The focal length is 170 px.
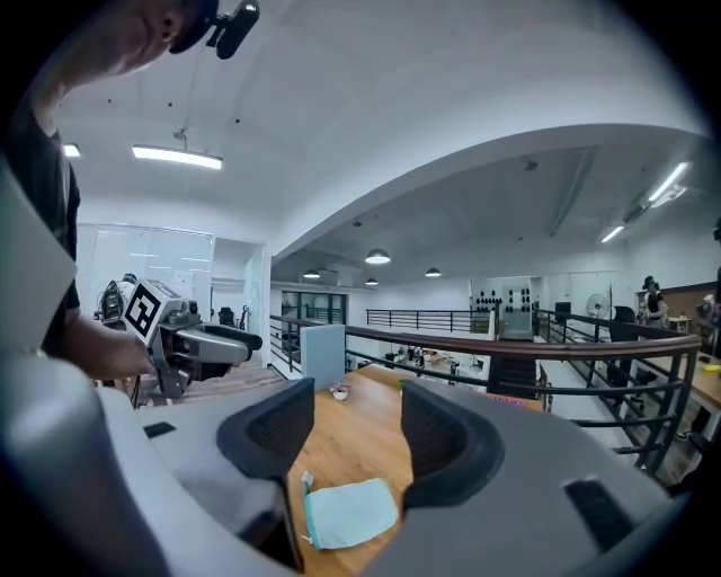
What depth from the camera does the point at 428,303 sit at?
6.30 metres

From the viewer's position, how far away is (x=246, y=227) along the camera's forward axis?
8.470 ft

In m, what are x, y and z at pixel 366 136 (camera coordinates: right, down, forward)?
(0.066, -1.619, 1.366)

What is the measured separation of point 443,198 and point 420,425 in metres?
4.05

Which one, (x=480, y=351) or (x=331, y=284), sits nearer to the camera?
(x=480, y=351)

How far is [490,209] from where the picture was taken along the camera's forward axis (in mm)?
3119

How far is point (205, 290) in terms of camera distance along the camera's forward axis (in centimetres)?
216.1

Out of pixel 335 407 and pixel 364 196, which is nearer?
pixel 335 407

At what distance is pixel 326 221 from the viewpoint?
5.902 feet

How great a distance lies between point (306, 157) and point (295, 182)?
46.9 cm

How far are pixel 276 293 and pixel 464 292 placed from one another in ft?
21.30

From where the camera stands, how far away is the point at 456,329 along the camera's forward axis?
222.91 inches

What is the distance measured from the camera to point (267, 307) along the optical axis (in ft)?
9.57

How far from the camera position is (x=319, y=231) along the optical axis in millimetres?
2049

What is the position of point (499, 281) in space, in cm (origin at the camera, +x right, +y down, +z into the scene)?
(517.7, -51.5, 526.5)

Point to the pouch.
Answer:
[349, 512]

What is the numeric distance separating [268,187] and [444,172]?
10.134 ft

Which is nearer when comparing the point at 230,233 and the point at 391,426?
the point at 391,426
